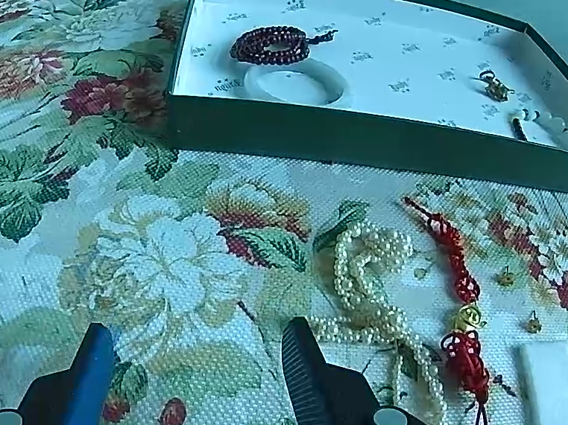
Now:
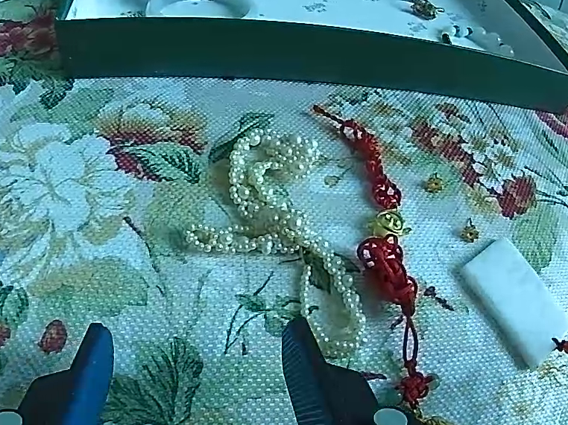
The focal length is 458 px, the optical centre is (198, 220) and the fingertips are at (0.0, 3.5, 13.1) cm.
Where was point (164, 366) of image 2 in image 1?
out of view
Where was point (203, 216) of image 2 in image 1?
[310, 305]
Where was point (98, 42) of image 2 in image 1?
[206, 119]
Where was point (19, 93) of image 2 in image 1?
[123, 159]
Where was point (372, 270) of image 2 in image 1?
[453, 361]
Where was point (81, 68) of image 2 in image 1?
[186, 141]
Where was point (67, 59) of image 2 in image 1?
[173, 130]
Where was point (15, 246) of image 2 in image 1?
[131, 323]
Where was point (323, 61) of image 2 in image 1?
[411, 150]
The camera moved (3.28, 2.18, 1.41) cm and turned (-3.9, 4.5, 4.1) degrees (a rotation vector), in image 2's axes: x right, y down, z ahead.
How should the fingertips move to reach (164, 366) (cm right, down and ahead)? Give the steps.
In image 1: out of view, so can't triangulate
Estimated depth ≈ 14.4 cm
Right of the camera ≈ -1.1 cm
Down from the camera ≈ 4.8 cm
Offset = (right, down, depth) − fingertips = (-1.1, 4.8, 14.4) − (0.0, 3.5, 13.1) = (-1.1, 1.3, 1.3) cm
Between the fingers? maybe
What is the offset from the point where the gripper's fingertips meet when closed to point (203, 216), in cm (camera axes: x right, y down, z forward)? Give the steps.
In image 1: (310, 305)
Lens distortion: small
Corrected for the turn = (310, 305) rotated by (3.9, -4.5, -4.1) degrees = (276, 265)
Shift in x = 276 − 203 = 73 px
Pixels from centre = 276 − 198 = 78 px
Depth = (focal length × move right − pixels from centre × move ahead) ÷ shift = (458 × 3.28 − 78 × 1.41) ÷ 73 = (1502.24 − 109.98) ÷ 73 = 1392.26 ÷ 73 = 19.1 cm
Right of the camera = (x − centre x) × depth ÷ focal length = (203 − 198) × 19.1 ÷ 458 = 0.2 cm
Down from the camera = (y − centre y) × depth ÷ focal length = (216 − 220) × 19.1 ÷ 458 = -0.2 cm
Offset = (right, down, depth) − fingertips = (0.2, -0.2, 19.1) − (0.0, 3.5, 13.1) = (0.2, -3.7, 6.0) cm
Between the fingers? no
